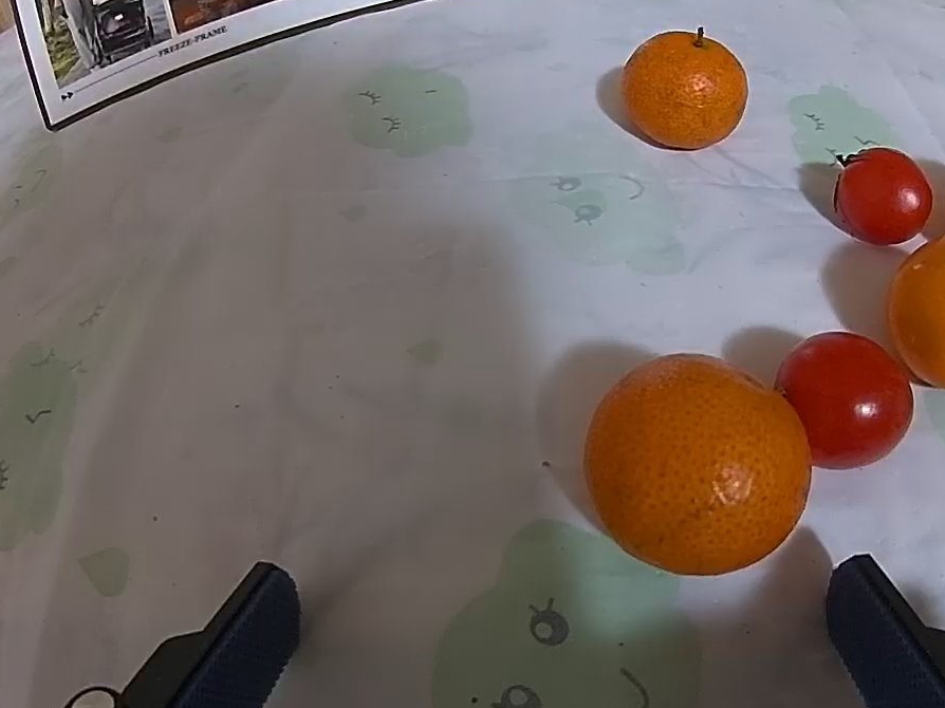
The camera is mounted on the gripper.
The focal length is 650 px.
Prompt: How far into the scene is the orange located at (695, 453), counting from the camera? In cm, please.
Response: 9.3 cm

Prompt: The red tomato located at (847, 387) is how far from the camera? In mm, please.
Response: 112 mm

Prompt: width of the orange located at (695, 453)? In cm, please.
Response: 3.7 cm

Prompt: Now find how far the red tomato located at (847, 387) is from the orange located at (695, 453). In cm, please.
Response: 4.0 cm

